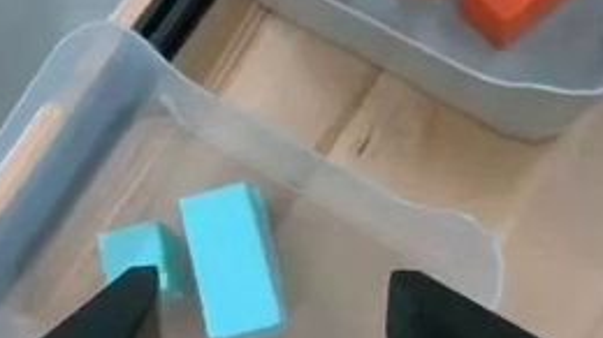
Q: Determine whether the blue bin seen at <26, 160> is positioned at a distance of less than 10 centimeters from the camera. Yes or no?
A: no
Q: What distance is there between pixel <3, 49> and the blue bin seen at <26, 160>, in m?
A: 1.16
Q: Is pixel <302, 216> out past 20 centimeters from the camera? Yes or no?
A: yes
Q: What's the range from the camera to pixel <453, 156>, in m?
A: 0.35
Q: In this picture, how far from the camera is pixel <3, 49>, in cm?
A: 136
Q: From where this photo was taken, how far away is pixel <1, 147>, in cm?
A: 29
